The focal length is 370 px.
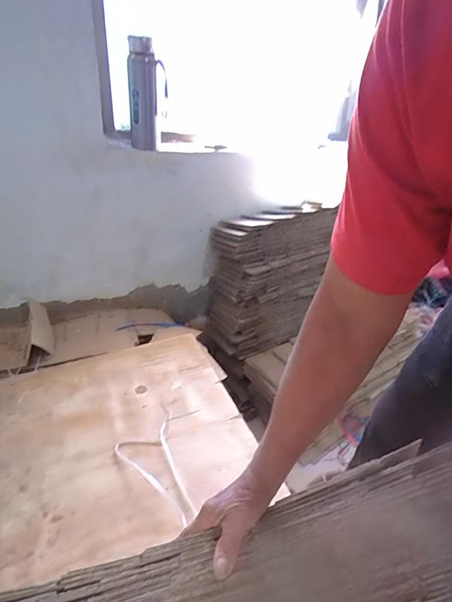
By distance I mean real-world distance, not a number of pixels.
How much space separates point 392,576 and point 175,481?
1.249 ft

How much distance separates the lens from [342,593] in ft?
1.212

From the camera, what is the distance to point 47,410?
78.3cm

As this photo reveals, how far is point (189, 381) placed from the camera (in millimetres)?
882

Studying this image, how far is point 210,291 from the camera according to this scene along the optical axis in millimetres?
1340

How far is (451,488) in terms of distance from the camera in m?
0.469

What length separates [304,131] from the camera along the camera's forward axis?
1244 millimetres

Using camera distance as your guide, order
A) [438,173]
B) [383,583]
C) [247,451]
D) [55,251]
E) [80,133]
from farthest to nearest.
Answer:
[55,251] > [80,133] > [247,451] > [383,583] > [438,173]

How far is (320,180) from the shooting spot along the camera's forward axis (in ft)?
4.368

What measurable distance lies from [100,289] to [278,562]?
91.0 cm

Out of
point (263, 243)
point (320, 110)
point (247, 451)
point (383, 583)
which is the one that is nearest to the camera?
point (383, 583)

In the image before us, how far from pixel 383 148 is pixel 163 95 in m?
0.851

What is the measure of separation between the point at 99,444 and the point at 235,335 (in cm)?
62.7

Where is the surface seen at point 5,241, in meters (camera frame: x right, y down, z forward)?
(-0.552, -0.148, 0.914)

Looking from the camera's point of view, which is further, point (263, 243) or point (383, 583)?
point (263, 243)

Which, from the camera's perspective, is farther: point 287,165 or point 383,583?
point 287,165

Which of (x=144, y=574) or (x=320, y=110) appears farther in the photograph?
(x=320, y=110)

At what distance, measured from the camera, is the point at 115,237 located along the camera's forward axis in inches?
41.44

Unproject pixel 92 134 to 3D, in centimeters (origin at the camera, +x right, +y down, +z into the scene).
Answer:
(-34.0, -42.3, 93.1)

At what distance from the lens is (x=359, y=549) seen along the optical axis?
0.403 meters

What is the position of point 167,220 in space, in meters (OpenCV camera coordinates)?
(-0.177, -0.245, 1.118)

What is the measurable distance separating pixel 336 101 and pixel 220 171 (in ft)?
1.633

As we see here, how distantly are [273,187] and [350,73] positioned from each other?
446 millimetres
